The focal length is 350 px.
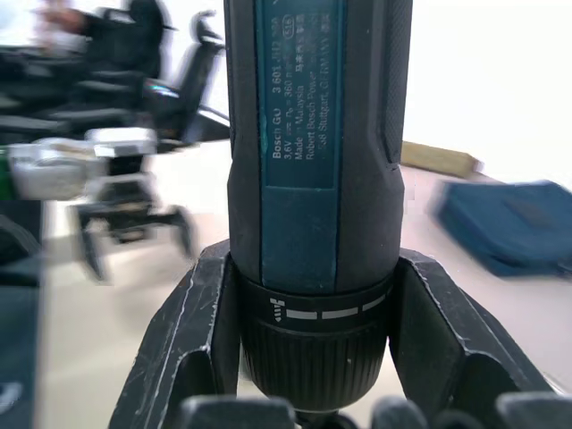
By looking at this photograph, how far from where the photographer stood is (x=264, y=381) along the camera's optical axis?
0.270 feet

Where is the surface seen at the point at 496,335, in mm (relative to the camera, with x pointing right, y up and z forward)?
(35, -21, 60)

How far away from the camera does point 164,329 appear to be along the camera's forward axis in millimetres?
61

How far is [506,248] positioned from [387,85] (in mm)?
455

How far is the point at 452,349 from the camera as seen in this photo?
5.9cm

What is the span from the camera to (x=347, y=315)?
0.232 feet

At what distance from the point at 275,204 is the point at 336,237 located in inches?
0.51

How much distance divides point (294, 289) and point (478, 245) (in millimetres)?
469

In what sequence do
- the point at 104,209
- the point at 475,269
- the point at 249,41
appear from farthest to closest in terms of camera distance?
the point at 475,269 > the point at 104,209 > the point at 249,41

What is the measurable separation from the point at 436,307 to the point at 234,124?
5.0 cm

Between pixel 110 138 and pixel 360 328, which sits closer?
pixel 360 328

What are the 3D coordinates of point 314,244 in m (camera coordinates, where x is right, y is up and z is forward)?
(0.004, -0.006, 0.066)

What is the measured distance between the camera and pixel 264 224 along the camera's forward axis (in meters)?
0.07

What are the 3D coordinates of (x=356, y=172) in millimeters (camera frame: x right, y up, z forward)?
(12, 7, 63)

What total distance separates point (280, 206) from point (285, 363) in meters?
0.04

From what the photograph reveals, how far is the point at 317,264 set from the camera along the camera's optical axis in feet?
0.22

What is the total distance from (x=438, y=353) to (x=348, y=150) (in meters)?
0.04

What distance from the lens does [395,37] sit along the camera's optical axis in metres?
0.06

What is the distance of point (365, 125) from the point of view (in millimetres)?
61

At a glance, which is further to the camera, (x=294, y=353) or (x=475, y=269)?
(x=475, y=269)

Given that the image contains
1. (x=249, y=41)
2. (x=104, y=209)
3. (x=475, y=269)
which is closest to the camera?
(x=249, y=41)

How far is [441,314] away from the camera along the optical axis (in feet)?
0.20

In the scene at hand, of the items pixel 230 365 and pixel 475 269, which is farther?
pixel 475 269
